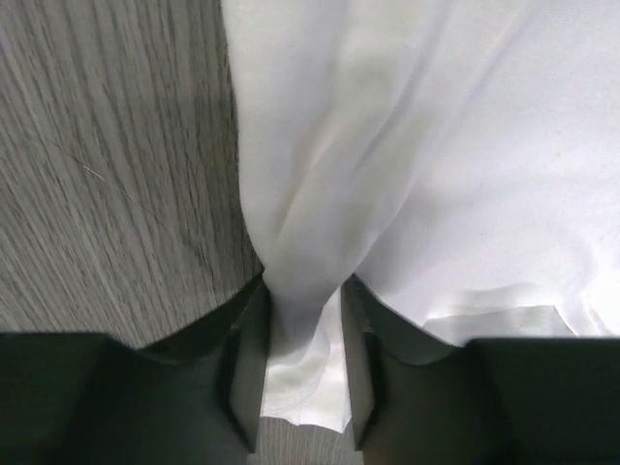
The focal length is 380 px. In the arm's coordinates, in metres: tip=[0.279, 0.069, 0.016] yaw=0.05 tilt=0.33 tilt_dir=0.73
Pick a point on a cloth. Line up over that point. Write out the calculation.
Cloth: at (429, 142)
Going straight down, the gripper lands at: (304, 277)
Gap right in the image ≈ 0.041 m
Gap up in the image ≈ 0.055 m
Image right, in the arm's axes = (cos(yaw), sin(yaw)) = (cos(0.05), sin(0.05)) = (0.999, 0.050)
Image up, in the arm's axes = (-sin(yaw), cos(yaw)) = (-0.050, 0.999)
Move = gap right × image right + gap up × image up = 0.041 × (0.999, 0.050) + 0.055 × (-0.050, 0.999) = (0.038, 0.057) m
Goal = tip + move = (0.279, 0.069) + (0.038, 0.057) = (0.317, 0.126) m
Length of the move = √(0.038² + 0.057²) = 0.069 m
Lined up before moving (within 0.02 m)? 0.069 ≥ 0.02, so no
